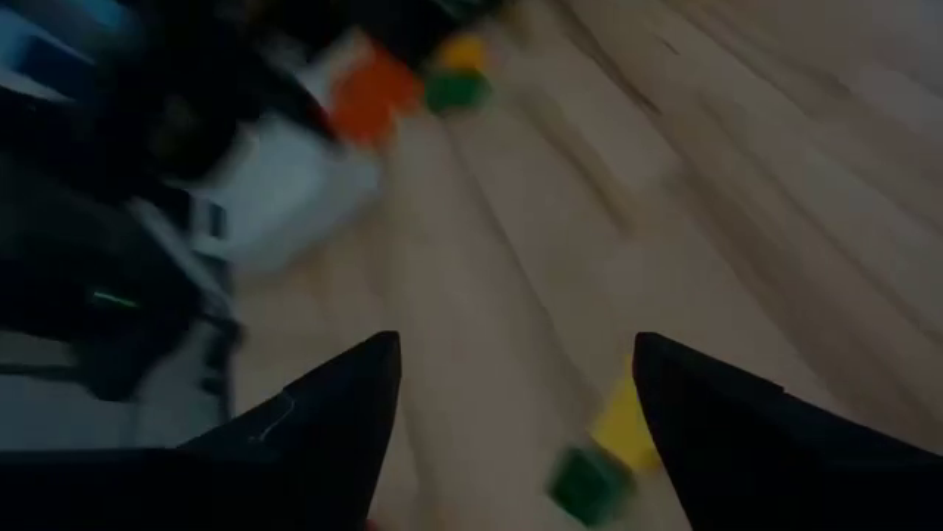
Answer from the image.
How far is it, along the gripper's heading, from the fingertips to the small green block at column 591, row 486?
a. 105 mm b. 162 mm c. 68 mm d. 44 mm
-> a
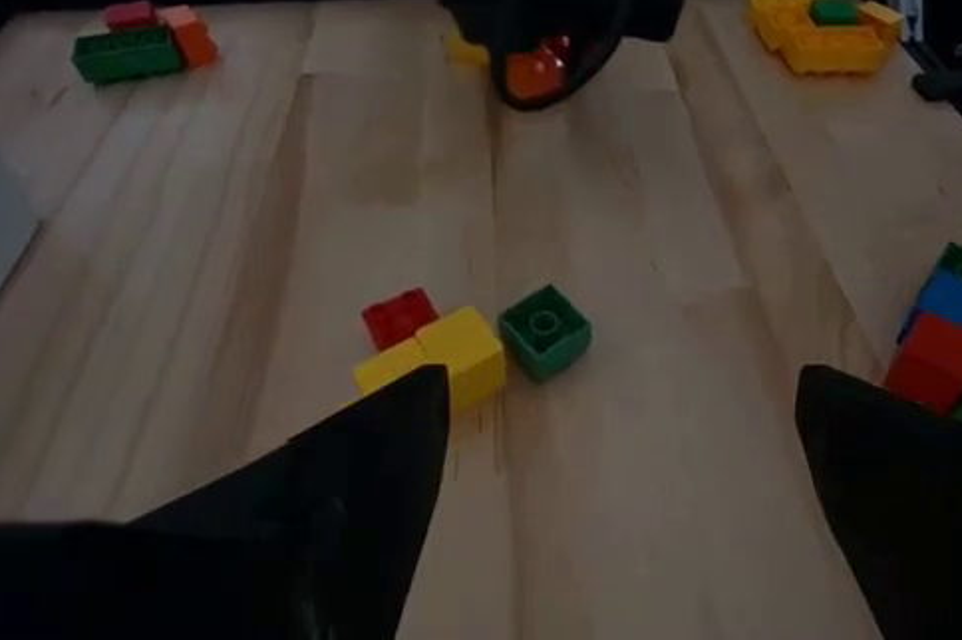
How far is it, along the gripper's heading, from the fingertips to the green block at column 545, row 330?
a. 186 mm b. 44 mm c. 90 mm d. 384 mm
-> a
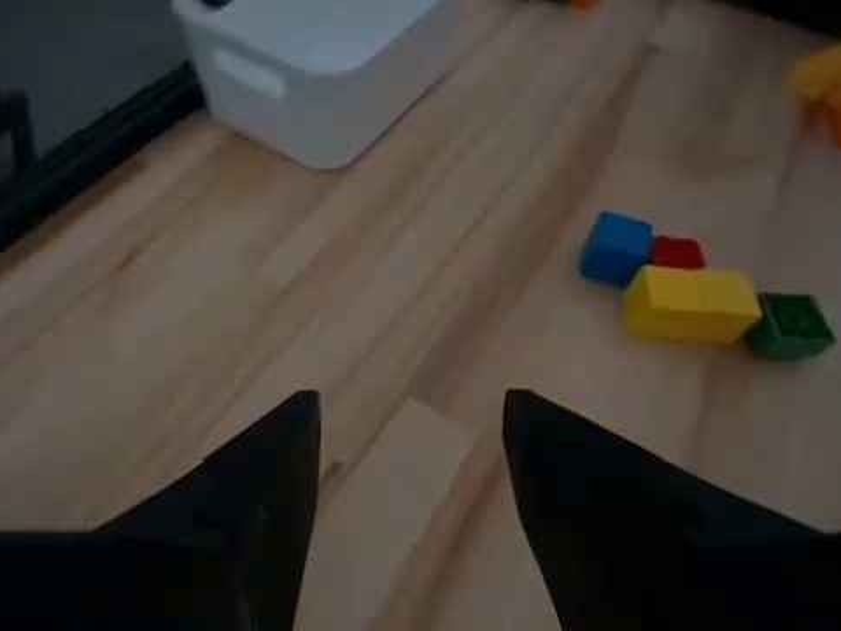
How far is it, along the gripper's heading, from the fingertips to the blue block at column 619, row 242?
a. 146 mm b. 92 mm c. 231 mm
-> c
